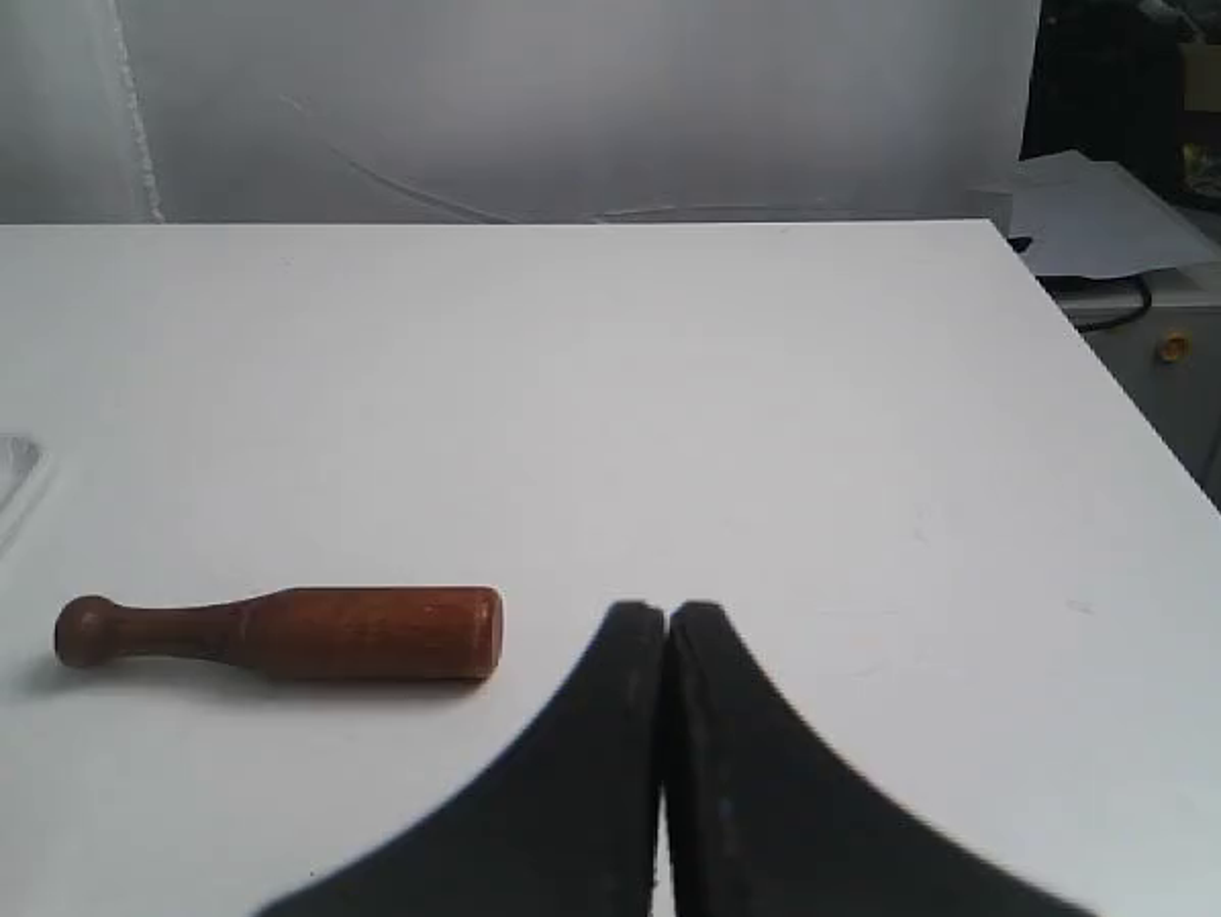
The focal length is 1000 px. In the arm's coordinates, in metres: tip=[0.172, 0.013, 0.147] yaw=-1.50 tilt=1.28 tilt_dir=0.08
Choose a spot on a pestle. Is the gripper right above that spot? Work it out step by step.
Pestle: at (282, 636)
Going straight down, the gripper lands: below the image
Gap right in the image ≈ -0.122 m
Gap up in the image ≈ 0.154 m
Image right, in the arm's axes = (cos(yaw), sin(yaw)) = (cos(-1.50), sin(-1.50)) = (0.071, -0.997)
Image up, in the arm's axes = (-sin(yaw), cos(yaw)) = (0.997, 0.071)
Move = gap right × image right + gap up × image up = -0.122 × (0.071, -0.997) + 0.154 × (0.997, 0.071) = (0.145, 0.133) m
Target = tip + move = (0.172, 0.013) + (0.145, 0.133) = (0.317, 0.146) m
Length of the move = √(0.145² + 0.133²) = 0.197 m
Lined up (within 0.02 m)? 0.197 ≥ 0.02, so no
